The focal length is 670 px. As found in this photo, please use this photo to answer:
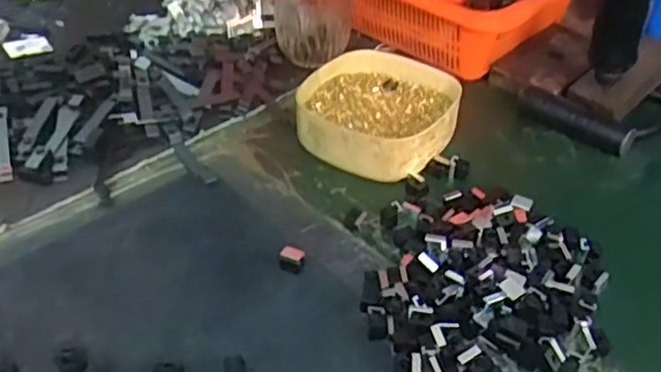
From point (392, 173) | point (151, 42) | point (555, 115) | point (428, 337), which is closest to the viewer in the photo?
point (428, 337)

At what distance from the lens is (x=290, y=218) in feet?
1.82

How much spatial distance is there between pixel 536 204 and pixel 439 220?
8.6 cm

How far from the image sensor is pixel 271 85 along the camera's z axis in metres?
0.70

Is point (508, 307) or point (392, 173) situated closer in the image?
point (508, 307)

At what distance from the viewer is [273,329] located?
47.3cm

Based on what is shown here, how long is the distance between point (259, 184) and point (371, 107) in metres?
0.14

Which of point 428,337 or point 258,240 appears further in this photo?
point 258,240

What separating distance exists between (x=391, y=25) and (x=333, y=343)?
440 millimetres

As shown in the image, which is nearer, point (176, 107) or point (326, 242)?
point (326, 242)

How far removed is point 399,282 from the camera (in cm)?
48.9

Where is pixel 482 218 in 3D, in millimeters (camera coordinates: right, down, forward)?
(124, 26, 542)

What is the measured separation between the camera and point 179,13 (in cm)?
77.2

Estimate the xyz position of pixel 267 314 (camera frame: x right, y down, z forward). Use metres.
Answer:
(-0.046, 0.094, 0.483)

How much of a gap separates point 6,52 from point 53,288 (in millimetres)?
363

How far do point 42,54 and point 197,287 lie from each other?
1.334ft

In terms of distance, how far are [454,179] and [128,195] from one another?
292mm

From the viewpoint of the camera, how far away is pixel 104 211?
1.862 ft

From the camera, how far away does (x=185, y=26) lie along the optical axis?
2.509 ft

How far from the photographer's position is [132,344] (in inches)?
18.13

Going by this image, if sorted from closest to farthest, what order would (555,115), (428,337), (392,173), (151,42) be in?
(428,337) < (392,173) < (555,115) < (151,42)

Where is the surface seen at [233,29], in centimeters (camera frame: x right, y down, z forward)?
(-11.2, -18.1, 76.8)

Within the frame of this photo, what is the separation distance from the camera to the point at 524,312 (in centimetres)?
46.3
